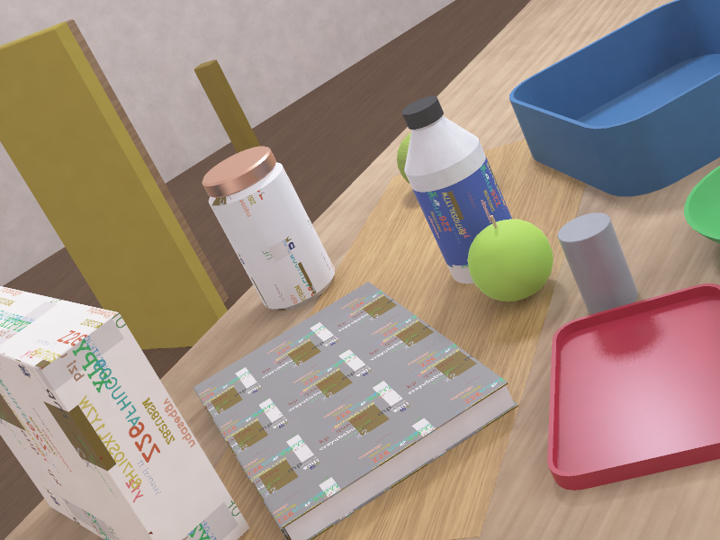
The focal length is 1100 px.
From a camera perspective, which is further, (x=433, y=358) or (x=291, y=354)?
(x=291, y=354)

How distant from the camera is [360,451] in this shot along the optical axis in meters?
0.711

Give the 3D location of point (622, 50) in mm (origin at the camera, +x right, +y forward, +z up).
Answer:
(258, 1086, 216)

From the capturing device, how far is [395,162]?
122.4 centimetres

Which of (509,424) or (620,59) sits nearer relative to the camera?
(509,424)

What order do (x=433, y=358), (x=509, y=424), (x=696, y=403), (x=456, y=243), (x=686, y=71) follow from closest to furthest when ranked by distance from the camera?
(x=696, y=403) → (x=509, y=424) → (x=433, y=358) → (x=456, y=243) → (x=686, y=71)

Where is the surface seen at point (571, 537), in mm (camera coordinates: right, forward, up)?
(113, 588, -143)

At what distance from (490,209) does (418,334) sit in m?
0.124

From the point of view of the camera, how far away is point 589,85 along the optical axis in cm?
108.7

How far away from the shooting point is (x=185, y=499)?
2.273 feet

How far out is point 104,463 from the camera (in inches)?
25.88

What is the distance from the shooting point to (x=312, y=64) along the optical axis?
475.8 cm

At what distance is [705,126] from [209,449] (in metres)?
0.468

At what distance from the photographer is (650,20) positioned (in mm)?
1085

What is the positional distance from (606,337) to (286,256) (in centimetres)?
33.4

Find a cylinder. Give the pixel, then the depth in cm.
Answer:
[598,262], 74.4 cm

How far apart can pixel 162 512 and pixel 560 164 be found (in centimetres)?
50.1

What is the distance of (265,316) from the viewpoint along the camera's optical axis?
39.82 inches

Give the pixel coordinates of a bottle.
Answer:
(451, 183)
